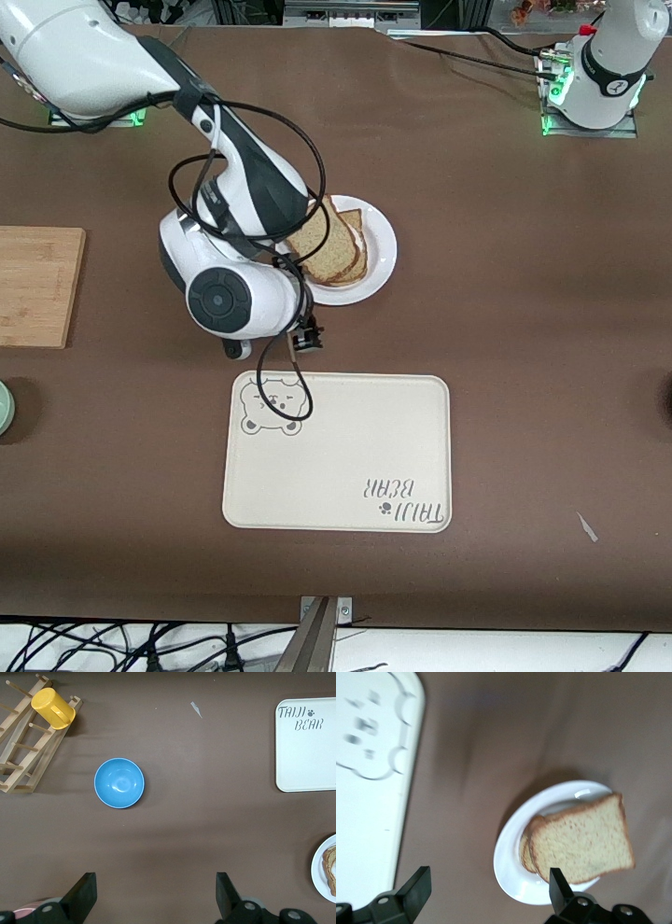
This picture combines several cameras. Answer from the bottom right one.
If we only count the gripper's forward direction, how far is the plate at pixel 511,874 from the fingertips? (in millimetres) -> 145 millimetres.
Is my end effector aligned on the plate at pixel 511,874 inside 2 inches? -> No.
